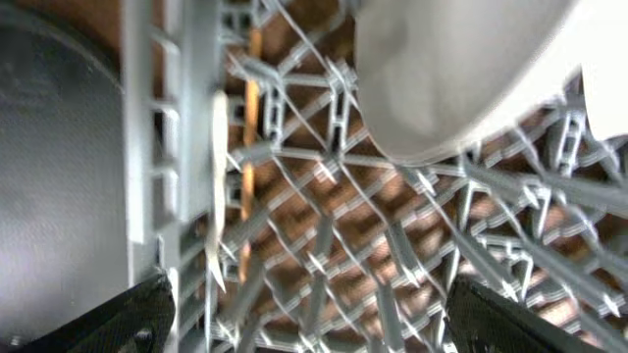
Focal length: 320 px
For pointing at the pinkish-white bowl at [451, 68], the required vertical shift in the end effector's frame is up.
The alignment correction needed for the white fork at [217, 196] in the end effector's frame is 7.9 cm to the left and 5.4 cm down.
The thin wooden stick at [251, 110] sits 17.8 cm from the gripper's fingertips.
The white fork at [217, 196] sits 18.6 cm from the gripper's fingertips.
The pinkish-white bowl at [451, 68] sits 9.8 cm from the gripper's fingertips.
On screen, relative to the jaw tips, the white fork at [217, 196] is higher.
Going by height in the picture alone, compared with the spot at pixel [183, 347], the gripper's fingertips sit higher.
